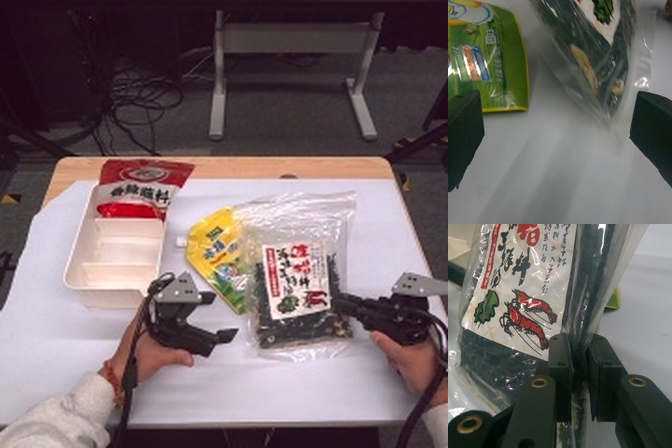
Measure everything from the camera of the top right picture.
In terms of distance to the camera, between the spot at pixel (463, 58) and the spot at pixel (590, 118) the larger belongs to the spot at pixel (590, 118).
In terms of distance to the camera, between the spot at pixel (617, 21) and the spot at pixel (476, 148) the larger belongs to the spot at pixel (617, 21).
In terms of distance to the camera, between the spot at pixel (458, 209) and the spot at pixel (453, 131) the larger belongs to the spot at pixel (458, 209).
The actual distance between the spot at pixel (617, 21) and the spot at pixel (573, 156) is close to 10.2 centimeters.
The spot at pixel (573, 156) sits 14.6 centimeters from the camera.
